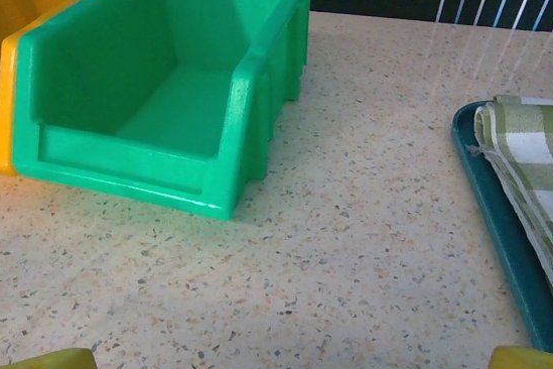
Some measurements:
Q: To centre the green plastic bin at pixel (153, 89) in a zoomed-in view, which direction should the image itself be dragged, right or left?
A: right
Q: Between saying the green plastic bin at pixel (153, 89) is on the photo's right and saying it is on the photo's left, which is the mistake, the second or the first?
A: the first
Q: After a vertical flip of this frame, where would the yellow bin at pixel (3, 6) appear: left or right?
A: left
